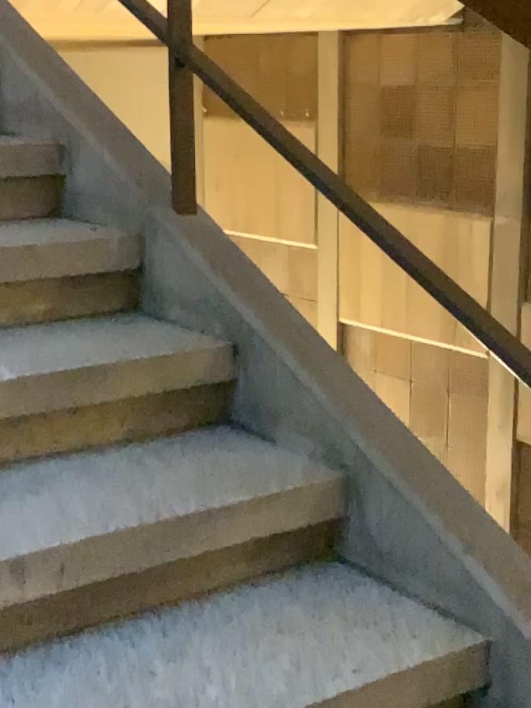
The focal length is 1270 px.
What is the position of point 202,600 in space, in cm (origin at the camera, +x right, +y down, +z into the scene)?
(-9, 36, 187)

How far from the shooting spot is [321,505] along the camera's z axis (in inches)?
77.5

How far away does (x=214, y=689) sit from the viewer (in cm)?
161

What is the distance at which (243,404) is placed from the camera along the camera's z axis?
7.15ft

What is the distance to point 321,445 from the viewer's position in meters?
2.02

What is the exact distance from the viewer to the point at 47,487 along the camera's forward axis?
1.92 meters

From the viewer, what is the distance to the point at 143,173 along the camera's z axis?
244 centimetres

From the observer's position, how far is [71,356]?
211cm

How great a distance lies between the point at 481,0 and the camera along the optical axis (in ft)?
5.40

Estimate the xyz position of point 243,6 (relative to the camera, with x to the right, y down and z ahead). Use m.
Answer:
(-0.07, -1.14, 4.15)

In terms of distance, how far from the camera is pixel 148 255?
2.38 meters
